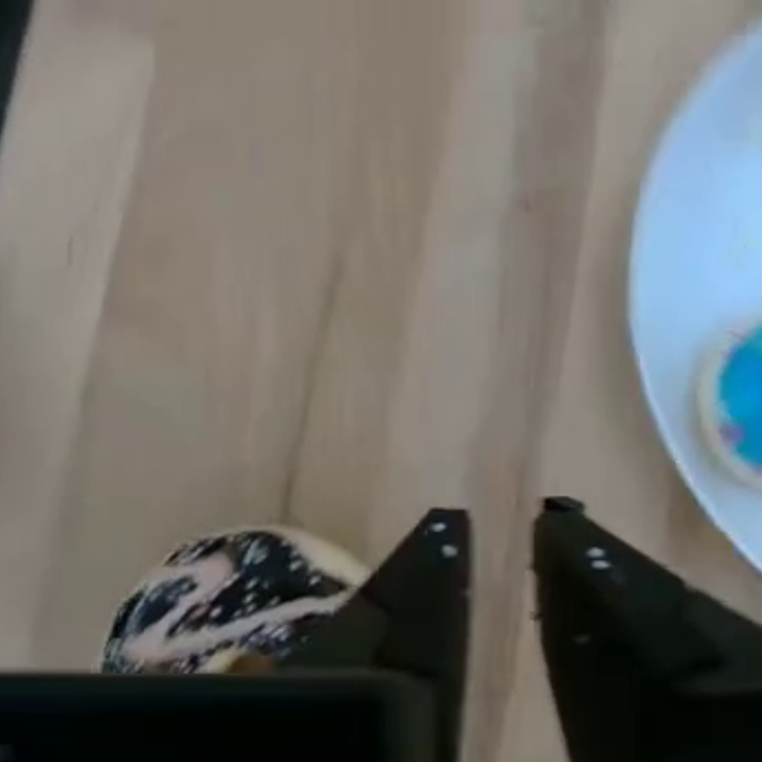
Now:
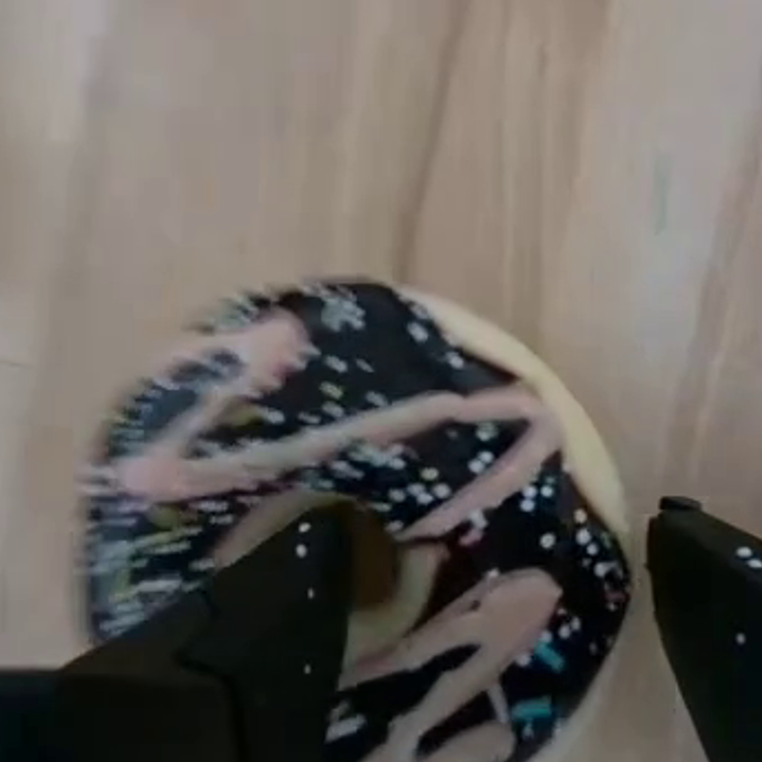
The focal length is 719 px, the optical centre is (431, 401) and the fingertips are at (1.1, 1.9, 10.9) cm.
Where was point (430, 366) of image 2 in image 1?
[301, 582]
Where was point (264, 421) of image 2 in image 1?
[209, 615]
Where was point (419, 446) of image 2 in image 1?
[296, 625]
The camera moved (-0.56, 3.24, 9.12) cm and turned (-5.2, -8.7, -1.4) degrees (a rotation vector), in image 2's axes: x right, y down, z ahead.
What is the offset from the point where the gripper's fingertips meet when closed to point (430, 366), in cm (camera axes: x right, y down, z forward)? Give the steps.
Match in image 1: (301, 582)
Lens distortion: small
Without the rotation = (301, 582) rotated by (5.2, 8.7, 1.4) degrees = (410, 510)
Shift in y = 510 - 366 = 144 px
Pixels from centre = 510 - 401 = 109 px
Depth = (focal length · move down - pixels from centre · move ahead) / shift = (719 · 3.24 - 109 · 9.12) / 144 = (2329.56 - 994.08) / 144 = 1335.48 / 144 = 9.3 cm
Right of the camera = (x - centre x) · depth / focal length = (430 - 431) · 9.3 / 719 = 0.0 cm
Down from the camera = (y - centre y) · depth / focal length = (366 - 401) · 9.3 / 719 = -0.5 cm
Offset = (right, down, depth) - fingertips = (0.0, -0.5, 9.3) - (1.1, 1.9, 10.9) = (-1.1, -2.4, -1.6) cm
Would the fingertips close on that exact spot? no
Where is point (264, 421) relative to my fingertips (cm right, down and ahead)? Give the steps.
Match in image 1: (209, 615)
Lens distortion: small
Without the rotation = (209, 615) rotated by (5.2, 8.7, 1.4) degrees = (324, 536)
Shift in y = 536 - 421 = 115 px
Pixels from centre = 536 - 401 = 135 px
Depth = (focal length · move down - pixels from centre · move ahead) / shift = (719 · 3.24 - 135 · 9.12) / 115 = (2329.56 - 1231.2) / 115 = 1098.36 / 115 = 9.6 cm
Right of the camera = (x - centre x) · depth / focal length = (264 - 431) · 9.6 / 719 = -2.2 cm
Down from the camera = (y - centre y) · depth / focal length = (421 - 401) · 9.6 / 719 = 0.3 cm
Offset = (right, down, depth) - fingertips = (-2.2, 0.3, 9.6) - (1.1, 1.9, 10.9) = (-3.3, -1.6, -1.3) cm
Would the fingertips close on that exact spot? no
